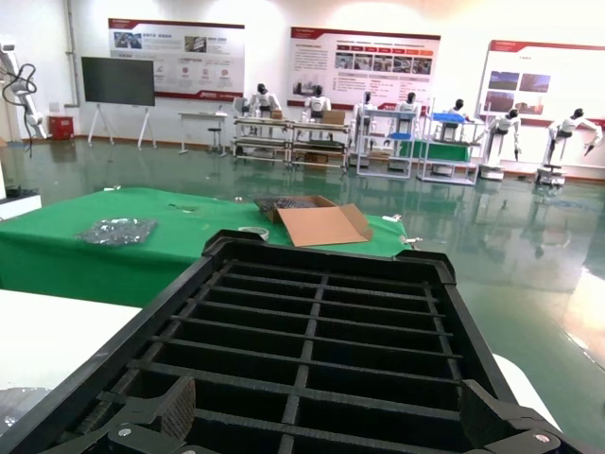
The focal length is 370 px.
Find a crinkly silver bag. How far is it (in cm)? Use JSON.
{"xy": [118, 230], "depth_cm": 88.8}
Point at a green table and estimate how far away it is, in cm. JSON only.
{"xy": [58, 235], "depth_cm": 86.7}
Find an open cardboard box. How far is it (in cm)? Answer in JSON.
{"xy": [318, 221], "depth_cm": 104.6}
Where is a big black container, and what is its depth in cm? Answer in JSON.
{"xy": [311, 331], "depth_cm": 38.8}
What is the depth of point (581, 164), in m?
6.06
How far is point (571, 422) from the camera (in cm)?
152.8
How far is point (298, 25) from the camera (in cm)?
605.6
